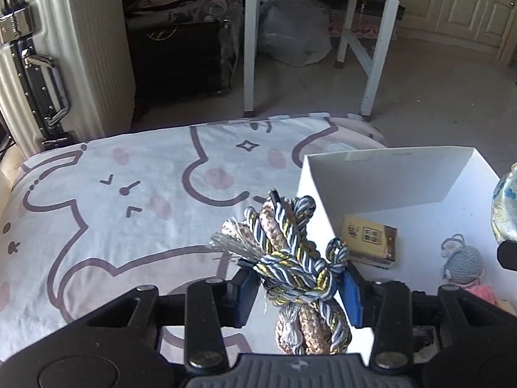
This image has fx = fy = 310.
the small packet size along longest axis	7.4 cm
